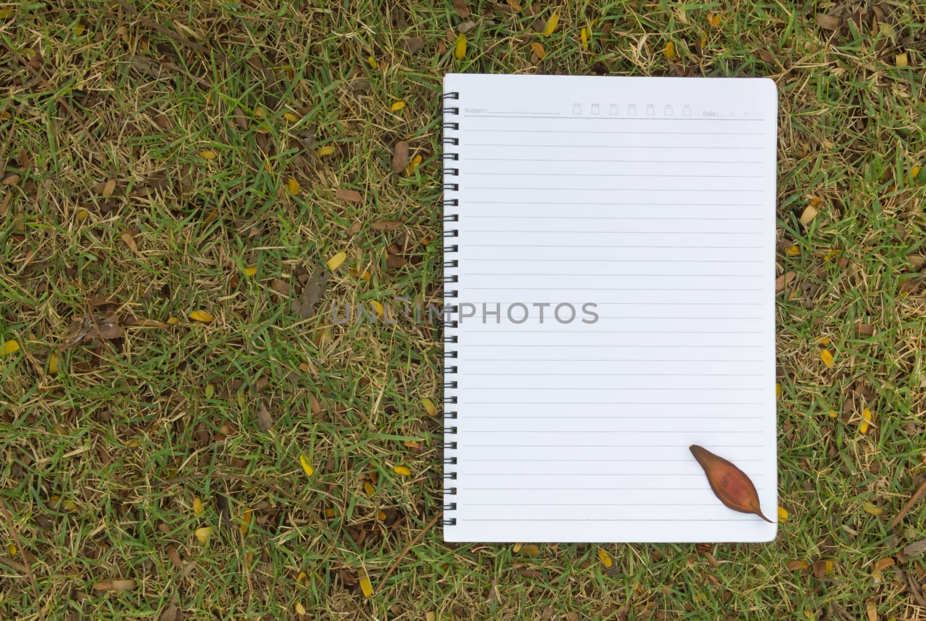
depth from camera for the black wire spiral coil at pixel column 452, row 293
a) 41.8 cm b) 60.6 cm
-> a
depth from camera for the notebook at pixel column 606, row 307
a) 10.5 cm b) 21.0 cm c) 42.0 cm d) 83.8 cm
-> c
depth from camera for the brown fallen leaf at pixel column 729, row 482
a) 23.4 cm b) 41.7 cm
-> b
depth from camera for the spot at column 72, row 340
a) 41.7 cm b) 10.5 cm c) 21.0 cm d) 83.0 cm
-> a
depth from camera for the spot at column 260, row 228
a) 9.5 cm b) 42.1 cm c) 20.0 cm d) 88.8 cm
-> b
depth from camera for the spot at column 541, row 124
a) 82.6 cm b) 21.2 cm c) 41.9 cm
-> c
